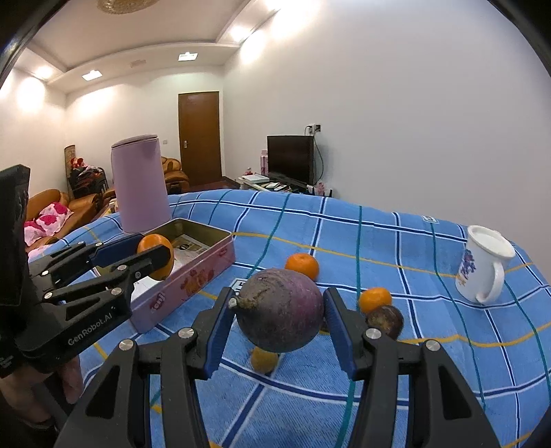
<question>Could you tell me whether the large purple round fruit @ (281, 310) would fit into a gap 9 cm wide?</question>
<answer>Yes</answer>
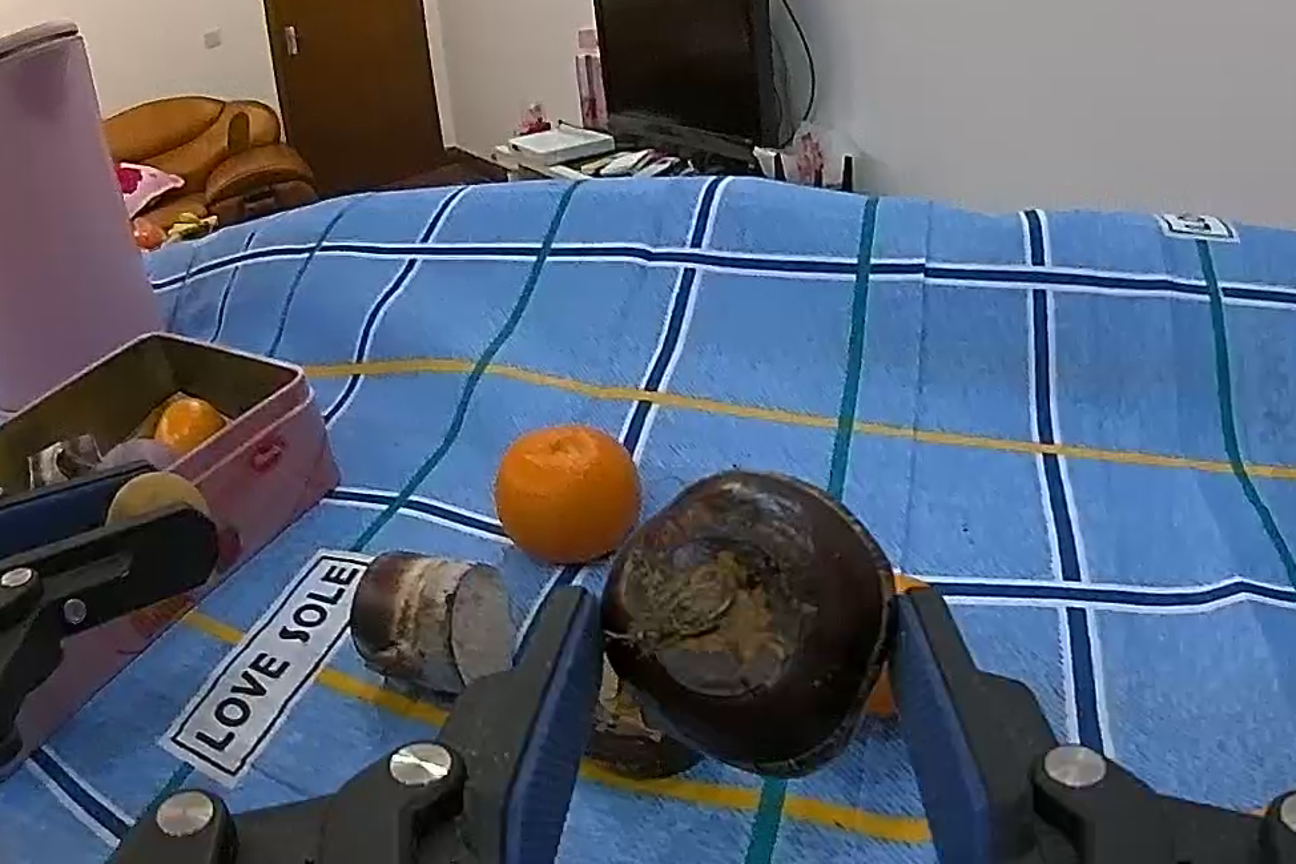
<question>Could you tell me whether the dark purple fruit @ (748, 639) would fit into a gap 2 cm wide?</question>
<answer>No</answer>
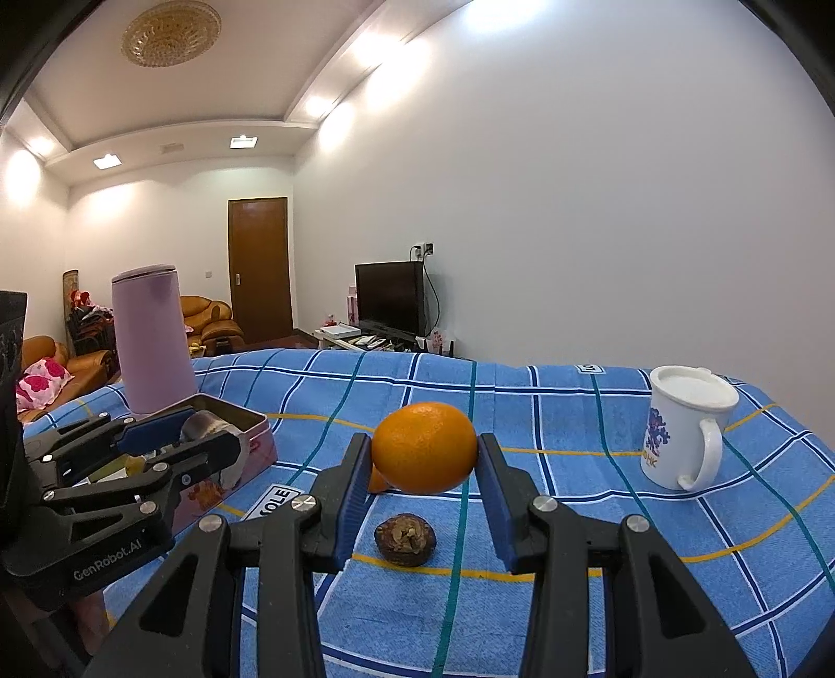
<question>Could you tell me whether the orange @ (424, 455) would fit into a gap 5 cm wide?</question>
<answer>Yes</answer>
